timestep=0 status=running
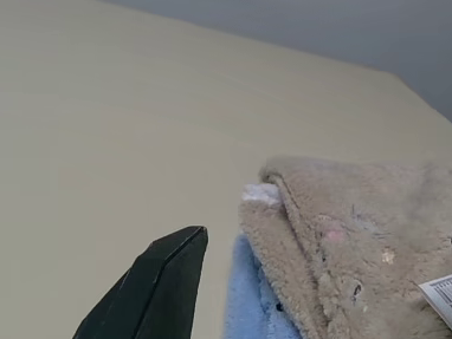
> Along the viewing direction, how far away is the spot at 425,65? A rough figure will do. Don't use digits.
forty-six inches
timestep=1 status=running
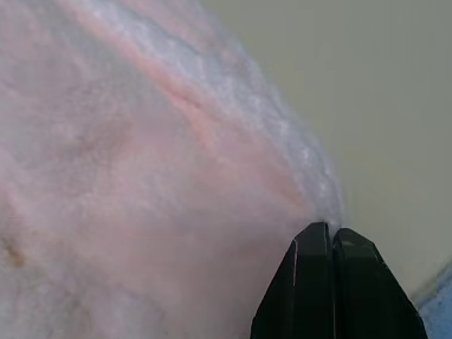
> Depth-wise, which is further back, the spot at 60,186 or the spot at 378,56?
the spot at 378,56
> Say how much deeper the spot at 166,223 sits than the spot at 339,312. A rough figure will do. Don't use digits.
two inches
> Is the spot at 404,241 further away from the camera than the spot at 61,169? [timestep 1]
yes
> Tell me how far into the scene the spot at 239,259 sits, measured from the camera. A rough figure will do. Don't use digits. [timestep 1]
five inches
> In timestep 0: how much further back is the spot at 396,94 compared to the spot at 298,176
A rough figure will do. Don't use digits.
twenty-four inches
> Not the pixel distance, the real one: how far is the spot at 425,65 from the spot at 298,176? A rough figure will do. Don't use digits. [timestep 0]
forty-four inches
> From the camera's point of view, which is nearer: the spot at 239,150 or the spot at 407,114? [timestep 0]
the spot at 239,150
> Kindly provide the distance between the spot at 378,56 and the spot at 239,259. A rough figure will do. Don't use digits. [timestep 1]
four inches
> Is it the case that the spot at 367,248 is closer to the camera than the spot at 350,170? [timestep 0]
yes
